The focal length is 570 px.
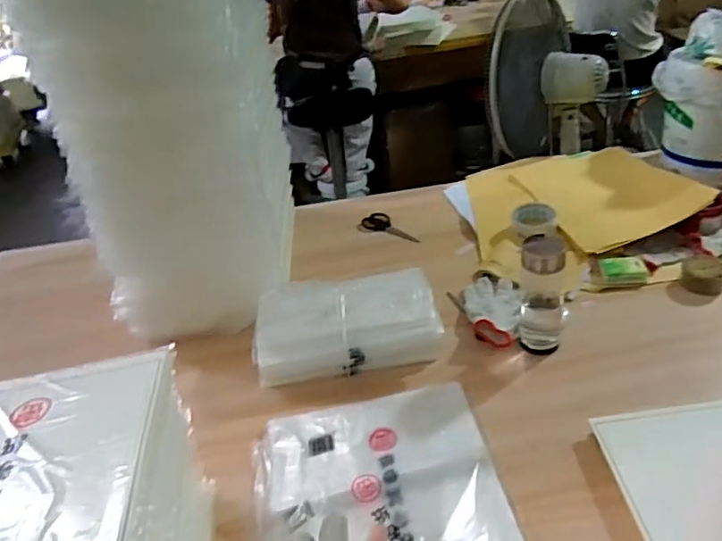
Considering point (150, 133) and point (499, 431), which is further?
point (150, 133)

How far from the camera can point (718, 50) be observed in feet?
3.84

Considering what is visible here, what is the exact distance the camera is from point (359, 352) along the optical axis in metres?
0.89

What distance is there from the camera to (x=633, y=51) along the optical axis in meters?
2.22

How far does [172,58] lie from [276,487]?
59.8 centimetres

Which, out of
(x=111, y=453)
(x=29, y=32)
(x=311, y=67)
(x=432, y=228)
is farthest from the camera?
(x=311, y=67)

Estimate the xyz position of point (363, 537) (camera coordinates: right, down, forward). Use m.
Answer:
(0.003, 0.317, 0.674)

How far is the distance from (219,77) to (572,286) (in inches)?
26.94

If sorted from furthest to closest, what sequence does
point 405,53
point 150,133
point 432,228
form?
point 405,53 → point 432,228 → point 150,133

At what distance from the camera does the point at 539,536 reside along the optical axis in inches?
26.00

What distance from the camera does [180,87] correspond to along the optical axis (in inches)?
32.61

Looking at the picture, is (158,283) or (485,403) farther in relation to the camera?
(158,283)

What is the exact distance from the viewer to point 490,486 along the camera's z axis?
675mm

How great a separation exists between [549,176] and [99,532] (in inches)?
45.42

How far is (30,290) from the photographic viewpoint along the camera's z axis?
138.2 centimetres

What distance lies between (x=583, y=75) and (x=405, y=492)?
110.5 cm

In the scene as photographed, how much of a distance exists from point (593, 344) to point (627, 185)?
0.43 metres

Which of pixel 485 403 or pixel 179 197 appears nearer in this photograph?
pixel 485 403

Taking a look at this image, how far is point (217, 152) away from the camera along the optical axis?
2.951ft

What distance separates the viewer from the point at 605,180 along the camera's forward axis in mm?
1189

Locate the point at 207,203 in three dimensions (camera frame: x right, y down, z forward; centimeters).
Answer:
(-24.7, -10.9, 94.1)

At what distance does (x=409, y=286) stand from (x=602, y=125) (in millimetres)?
2018

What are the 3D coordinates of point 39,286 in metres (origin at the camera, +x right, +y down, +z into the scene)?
(-0.758, 0.037, 1.400)
